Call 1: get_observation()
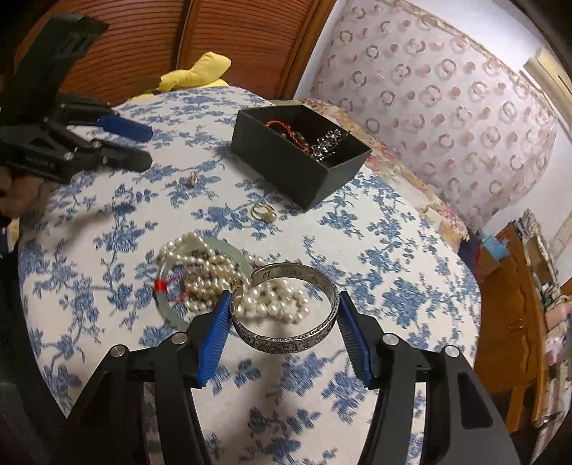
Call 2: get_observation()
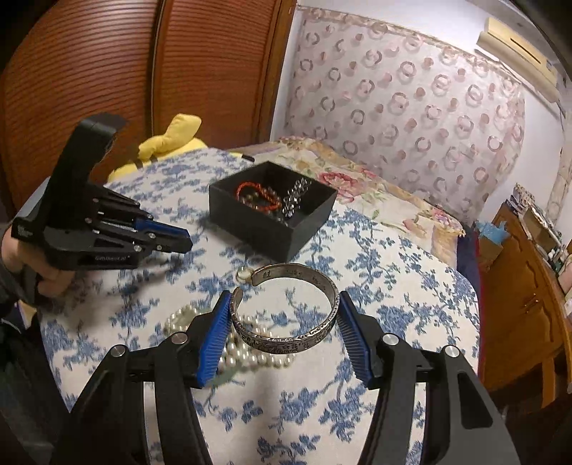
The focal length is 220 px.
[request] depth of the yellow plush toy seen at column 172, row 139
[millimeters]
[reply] It's roughly 595 mm from the lens.
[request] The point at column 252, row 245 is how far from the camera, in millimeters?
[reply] 271 mm or so.
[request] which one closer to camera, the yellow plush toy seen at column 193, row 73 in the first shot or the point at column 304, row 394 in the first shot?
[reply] It's the point at column 304, row 394 in the first shot.
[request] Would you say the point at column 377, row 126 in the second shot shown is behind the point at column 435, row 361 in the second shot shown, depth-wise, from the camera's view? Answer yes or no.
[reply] Yes
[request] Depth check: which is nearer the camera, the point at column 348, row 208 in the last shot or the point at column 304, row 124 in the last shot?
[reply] It looks like the point at column 348, row 208 in the last shot is nearer.
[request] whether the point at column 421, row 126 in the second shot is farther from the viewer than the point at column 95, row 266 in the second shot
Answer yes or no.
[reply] Yes
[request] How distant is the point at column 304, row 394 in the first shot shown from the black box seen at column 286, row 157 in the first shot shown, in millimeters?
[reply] ~206 mm
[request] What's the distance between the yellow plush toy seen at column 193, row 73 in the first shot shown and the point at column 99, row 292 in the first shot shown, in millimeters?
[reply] Around 669 mm.
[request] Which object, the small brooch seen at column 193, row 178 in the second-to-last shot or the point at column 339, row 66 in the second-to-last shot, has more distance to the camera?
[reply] The point at column 339, row 66 in the second-to-last shot is further.
